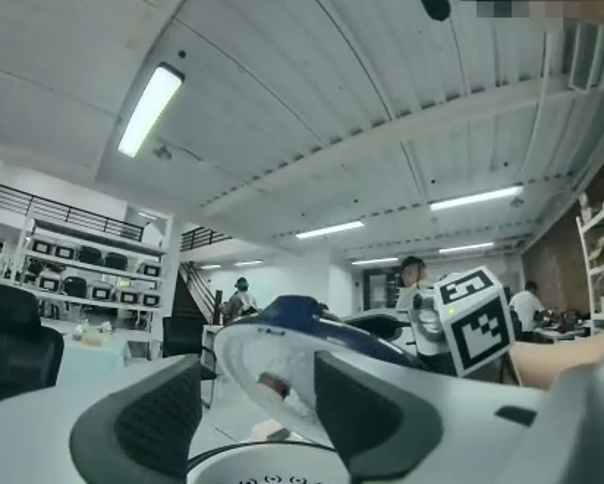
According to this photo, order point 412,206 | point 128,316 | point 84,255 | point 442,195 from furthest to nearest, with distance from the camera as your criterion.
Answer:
point 128,316
point 412,206
point 442,195
point 84,255

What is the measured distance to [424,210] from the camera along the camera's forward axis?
3.618 meters

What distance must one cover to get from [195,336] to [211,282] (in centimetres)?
394.6

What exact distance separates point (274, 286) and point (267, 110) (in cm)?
428.6

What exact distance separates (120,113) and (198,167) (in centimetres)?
118.1

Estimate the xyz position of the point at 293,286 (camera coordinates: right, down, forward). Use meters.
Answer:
(-0.182, 1.084, 5.309)

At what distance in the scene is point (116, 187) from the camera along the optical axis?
101.54 inches

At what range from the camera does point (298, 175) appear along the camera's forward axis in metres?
2.585

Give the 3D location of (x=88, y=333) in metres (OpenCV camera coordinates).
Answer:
(-1.965, 0.872, 1.393)

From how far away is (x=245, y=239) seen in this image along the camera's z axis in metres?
4.504

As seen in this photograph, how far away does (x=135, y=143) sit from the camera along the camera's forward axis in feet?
5.065

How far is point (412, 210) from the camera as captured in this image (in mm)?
3645

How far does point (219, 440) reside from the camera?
1395 mm

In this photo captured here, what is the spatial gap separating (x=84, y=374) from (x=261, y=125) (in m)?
2.803

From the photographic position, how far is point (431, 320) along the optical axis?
0.205 meters

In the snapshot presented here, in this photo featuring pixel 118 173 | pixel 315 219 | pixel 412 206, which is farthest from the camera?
pixel 315 219

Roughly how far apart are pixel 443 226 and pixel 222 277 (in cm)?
552.3

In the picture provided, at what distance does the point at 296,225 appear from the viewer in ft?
14.659

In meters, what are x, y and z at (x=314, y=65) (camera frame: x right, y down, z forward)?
(0.140, -1.328, 1.441)

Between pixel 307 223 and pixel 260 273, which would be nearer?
pixel 307 223

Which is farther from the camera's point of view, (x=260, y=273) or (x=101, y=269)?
(x=260, y=273)

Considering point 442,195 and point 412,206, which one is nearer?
point 442,195

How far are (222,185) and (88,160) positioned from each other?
6.289 ft
